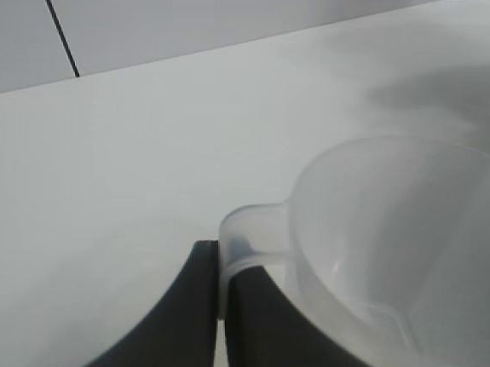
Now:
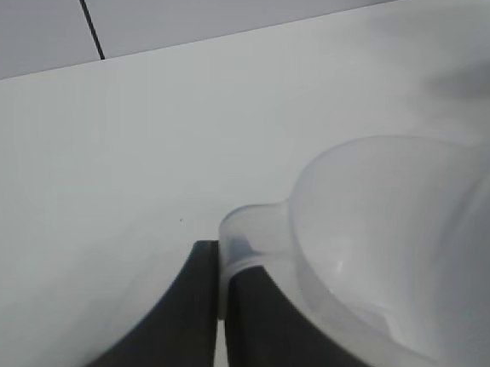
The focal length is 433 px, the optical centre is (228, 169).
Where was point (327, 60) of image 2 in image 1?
[285, 74]
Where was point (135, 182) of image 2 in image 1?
[110, 189]
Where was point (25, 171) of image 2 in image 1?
[7, 182]
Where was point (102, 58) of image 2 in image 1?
[77, 75]
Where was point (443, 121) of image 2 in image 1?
[384, 128]
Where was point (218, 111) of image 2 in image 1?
[186, 123]
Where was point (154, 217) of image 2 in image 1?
[128, 220]
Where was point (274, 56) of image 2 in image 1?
[237, 71]
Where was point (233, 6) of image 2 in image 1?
[199, 25]
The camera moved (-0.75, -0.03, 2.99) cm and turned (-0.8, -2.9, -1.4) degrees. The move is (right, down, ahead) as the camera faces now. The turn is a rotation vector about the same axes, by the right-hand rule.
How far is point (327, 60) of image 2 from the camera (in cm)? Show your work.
Same point in image 1: (285, 74)
Lens distortion: small
Corrected for the turn = (285, 74) rotated by (0.8, 2.9, 1.4) degrees = (310, 69)
Parallax in x = 310 - 327 = -17 px
Pixels from centre = 310 - 228 = 82 px
Depth = (focal length · move right - pixels from centre · move ahead) / parallax = (433 · (-0.75) - 82 · 2.99) / (-17) = (-324.75 - 245.18) / (-17) = -569.93 / (-17) = 33.5 cm
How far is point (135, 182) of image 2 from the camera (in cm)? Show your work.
Same point in image 1: (110, 189)
Lens distortion: small
Corrected for the turn = (110, 189) rotated by (0.8, 2.9, 1.4) degrees = (133, 180)
Parallax in x = 133 - 135 = -2 px, too small to triangulate
Depth by eye ≈ 26.4 cm
